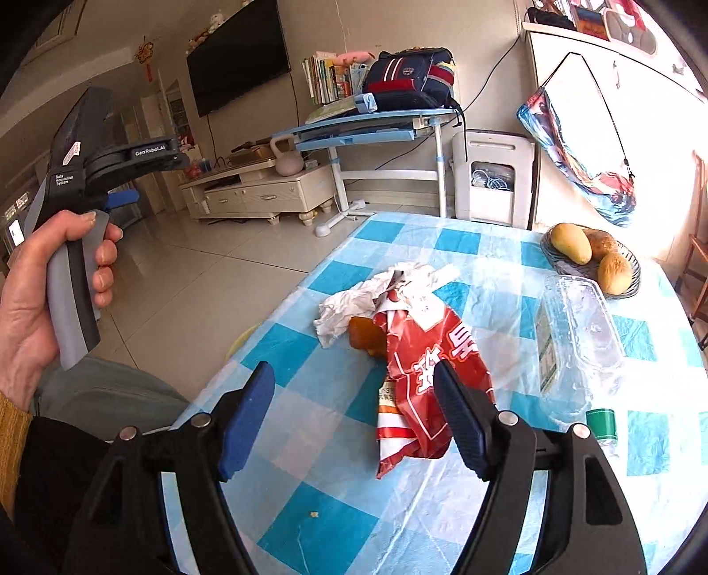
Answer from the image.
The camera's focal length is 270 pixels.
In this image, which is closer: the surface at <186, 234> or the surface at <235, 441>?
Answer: The surface at <235, 441>.
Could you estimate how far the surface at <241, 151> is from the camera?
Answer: ~1.61 metres.
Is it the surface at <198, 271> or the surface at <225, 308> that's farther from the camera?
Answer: The surface at <198, 271>.
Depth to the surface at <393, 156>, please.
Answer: ~1.39 metres.
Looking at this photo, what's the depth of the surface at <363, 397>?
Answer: ~0.19 metres.
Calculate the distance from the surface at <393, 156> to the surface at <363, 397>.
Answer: ~1.49 metres.
